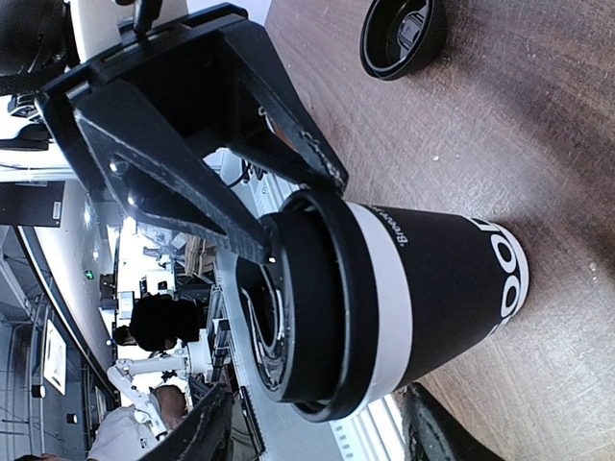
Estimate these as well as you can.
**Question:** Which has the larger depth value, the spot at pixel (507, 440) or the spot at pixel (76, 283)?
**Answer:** The spot at pixel (76, 283)

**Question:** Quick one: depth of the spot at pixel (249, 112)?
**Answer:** About 138 mm

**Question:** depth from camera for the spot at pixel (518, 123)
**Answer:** About 145 mm

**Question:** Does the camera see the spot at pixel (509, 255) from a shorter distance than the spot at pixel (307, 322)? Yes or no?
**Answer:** No

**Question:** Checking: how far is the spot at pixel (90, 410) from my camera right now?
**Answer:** About 3536 mm

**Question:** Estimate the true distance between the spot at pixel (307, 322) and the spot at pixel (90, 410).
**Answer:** About 5474 mm

